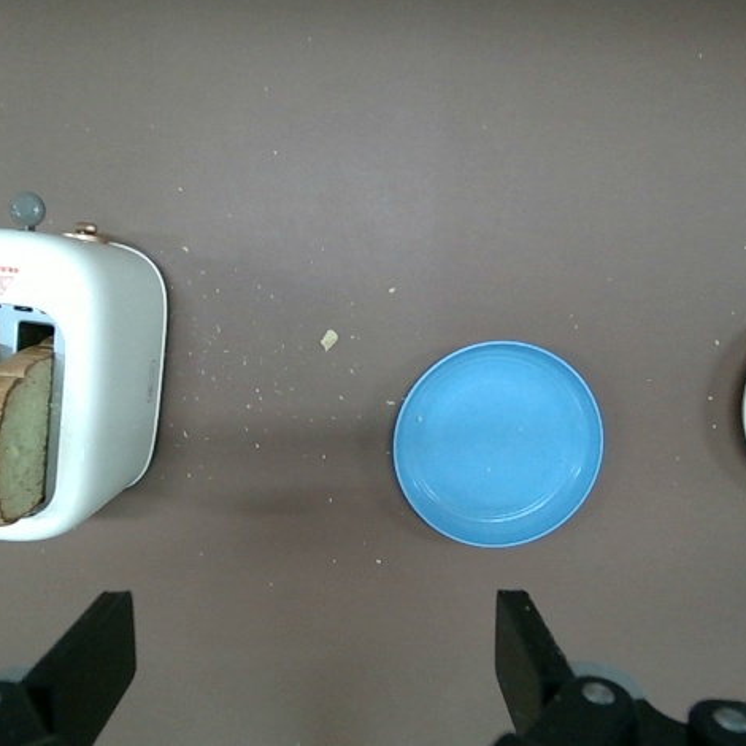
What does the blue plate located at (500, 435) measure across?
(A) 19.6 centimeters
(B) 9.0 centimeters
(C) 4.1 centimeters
A
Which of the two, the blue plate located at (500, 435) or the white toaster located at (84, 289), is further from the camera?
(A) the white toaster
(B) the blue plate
B
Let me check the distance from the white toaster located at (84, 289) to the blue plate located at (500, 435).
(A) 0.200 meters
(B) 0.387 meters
B
